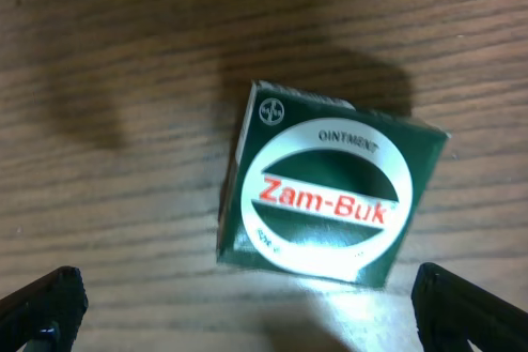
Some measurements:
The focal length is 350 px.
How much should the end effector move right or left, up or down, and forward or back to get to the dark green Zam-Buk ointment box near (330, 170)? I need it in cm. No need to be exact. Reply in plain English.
From the current fingertip position, the dark green Zam-Buk ointment box is reached by moving 3 cm to the right, 2 cm up and 3 cm forward.
